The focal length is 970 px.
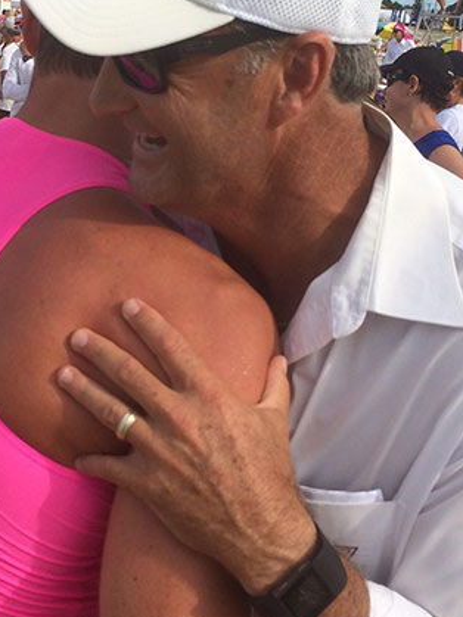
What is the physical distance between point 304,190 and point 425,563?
0.53 meters

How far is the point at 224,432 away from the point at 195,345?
11 cm

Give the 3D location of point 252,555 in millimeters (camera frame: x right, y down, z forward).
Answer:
(23, 291, 1168)

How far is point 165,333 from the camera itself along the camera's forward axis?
1125mm

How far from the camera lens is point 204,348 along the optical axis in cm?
118

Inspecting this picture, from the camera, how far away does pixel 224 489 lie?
1.14m

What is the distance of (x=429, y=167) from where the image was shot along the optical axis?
1.46m

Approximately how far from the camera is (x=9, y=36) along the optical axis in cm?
1551

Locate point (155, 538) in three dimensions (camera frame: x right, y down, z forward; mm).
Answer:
(-91, 272, 1163)

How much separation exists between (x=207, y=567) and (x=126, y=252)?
15.5 inches

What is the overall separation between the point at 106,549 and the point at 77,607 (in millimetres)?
141

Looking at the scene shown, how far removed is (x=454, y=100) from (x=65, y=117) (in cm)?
558

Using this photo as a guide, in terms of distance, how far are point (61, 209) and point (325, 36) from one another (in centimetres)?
43

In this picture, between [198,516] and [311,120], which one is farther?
[311,120]

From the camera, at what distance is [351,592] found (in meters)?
1.21

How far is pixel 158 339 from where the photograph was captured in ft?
3.69

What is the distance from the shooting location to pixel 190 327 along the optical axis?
1176 millimetres

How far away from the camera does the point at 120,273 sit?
118cm

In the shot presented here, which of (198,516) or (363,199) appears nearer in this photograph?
(198,516)

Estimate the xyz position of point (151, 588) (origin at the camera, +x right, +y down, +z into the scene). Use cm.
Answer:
(-9, 32, 114)
